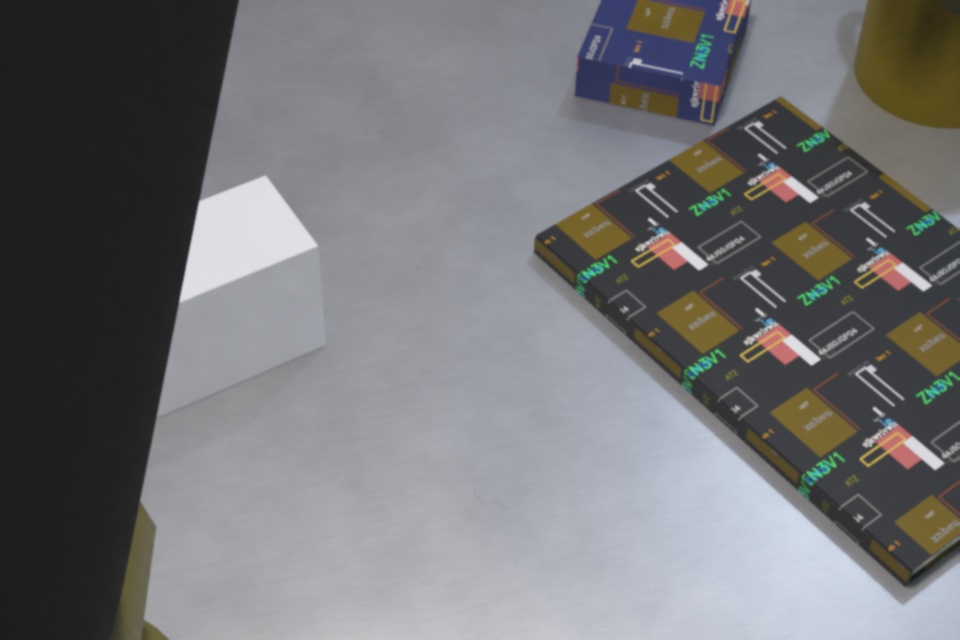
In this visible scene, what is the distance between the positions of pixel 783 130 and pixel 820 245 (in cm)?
8.2

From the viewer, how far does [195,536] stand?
2.487 feet

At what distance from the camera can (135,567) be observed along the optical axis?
62.1cm

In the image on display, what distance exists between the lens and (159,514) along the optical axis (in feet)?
2.51

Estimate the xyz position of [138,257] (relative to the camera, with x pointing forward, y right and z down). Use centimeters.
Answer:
(43.3, -8.3, -1.5)

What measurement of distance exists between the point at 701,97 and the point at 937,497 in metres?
0.26

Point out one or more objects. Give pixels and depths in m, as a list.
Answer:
- box (663,55): 0.927 m

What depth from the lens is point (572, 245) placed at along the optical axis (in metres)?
0.86

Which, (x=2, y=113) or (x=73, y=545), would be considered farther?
(x=73, y=545)

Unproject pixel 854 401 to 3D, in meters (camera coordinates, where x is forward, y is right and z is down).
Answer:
(0.796, 0.167, 0.036)

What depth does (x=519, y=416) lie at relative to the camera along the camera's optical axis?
2.636 feet

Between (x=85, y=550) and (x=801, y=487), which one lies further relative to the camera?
(x=801, y=487)

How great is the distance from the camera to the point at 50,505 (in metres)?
0.50

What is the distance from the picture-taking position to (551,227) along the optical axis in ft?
2.84

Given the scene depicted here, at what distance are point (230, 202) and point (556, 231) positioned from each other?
0.537 ft

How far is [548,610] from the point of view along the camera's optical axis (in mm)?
736

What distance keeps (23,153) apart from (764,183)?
548 mm

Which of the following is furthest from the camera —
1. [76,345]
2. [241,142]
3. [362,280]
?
[241,142]
